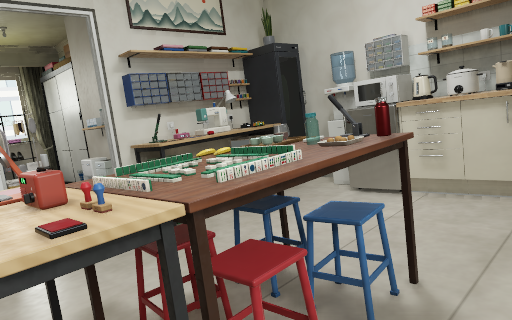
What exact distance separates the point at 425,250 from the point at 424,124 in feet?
4.83

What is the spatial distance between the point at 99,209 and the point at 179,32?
3614 mm

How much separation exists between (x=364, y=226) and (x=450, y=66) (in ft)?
6.35

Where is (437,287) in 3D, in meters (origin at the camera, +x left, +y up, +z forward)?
(-0.870, -0.611, 1.789)

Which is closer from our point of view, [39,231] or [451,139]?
[39,231]

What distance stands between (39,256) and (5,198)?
695 mm

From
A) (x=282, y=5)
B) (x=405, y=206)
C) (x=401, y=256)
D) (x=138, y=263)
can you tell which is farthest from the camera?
(x=282, y=5)

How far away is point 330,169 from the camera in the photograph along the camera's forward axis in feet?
4.37

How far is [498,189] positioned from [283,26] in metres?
3.16

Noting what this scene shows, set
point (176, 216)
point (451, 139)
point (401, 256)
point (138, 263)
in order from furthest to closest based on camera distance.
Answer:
point (451, 139) → point (401, 256) → point (138, 263) → point (176, 216)

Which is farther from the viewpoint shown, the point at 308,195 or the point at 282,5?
the point at 282,5

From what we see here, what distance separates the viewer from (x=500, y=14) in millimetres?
3249

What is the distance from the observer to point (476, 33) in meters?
3.40

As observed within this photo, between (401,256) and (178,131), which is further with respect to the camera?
(178,131)

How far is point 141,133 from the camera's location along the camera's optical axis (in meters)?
3.79

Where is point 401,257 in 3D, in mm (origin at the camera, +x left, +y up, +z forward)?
(-845, -566, 2169)

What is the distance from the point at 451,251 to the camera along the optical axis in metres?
2.16

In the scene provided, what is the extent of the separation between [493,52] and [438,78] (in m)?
0.50

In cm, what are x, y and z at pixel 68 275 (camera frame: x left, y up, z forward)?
(129.4, -79.7, 257.7)

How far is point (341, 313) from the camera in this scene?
5.498 ft

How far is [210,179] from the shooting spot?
1.16m

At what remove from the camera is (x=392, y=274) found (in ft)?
5.75

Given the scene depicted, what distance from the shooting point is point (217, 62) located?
14.745 feet
